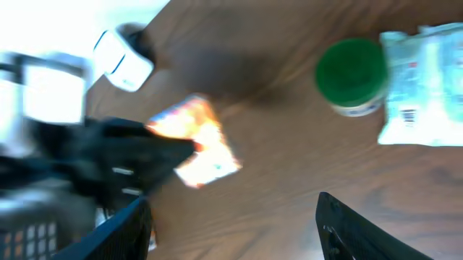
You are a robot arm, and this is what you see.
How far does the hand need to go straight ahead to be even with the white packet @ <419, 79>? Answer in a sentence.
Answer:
For the fingertips to be even with the white packet @ <419, 79>, the arm must advance 6.7 in.
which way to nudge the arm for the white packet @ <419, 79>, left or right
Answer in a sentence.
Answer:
Horizontally, the white packet @ <419, 79> is offset from the gripper to the right.
